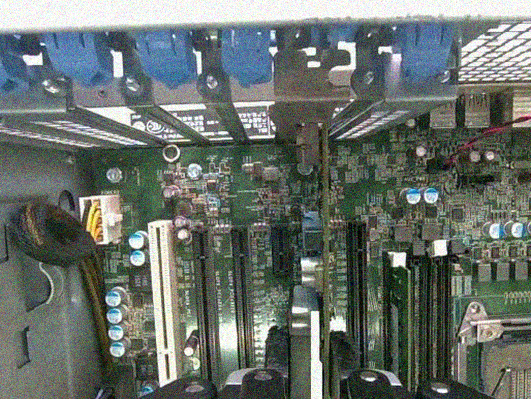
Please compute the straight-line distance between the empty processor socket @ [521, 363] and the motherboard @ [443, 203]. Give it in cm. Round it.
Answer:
10
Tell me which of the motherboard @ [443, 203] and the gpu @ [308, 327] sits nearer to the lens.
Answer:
gpu
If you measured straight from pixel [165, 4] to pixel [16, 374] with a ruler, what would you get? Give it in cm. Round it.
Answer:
16
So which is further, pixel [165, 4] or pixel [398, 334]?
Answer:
pixel [398, 334]
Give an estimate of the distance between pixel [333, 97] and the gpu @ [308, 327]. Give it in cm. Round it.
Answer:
8
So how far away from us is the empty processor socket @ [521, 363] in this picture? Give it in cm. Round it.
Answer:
22
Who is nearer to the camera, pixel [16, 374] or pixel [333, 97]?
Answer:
pixel [333, 97]
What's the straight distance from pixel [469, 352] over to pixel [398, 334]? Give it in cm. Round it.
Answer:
5
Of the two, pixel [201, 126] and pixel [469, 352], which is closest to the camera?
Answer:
pixel [201, 126]
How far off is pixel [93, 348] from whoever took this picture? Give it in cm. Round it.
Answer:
22
